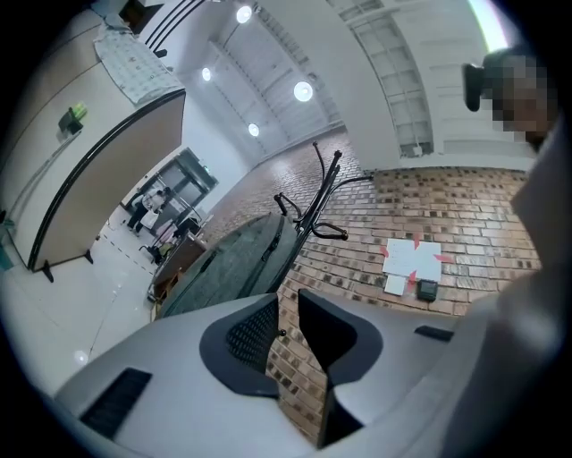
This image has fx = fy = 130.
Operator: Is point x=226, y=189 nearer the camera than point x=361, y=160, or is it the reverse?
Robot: point x=361, y=160
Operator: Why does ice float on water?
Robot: Ice floats because it is less dense than liquid water.
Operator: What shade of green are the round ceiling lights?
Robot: The round ceiling lights are white, not green.
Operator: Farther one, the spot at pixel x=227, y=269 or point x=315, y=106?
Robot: point x=315, y=106
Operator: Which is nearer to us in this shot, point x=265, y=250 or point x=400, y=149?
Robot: point x=265, y=250
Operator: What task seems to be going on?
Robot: Possibly moving the gripper toward a black stand; the exact task is unclear
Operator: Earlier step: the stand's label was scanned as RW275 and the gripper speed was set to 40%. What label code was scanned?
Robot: RW275
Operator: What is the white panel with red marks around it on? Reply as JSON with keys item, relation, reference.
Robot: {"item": "white panel", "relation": "on", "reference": "brick surface"}
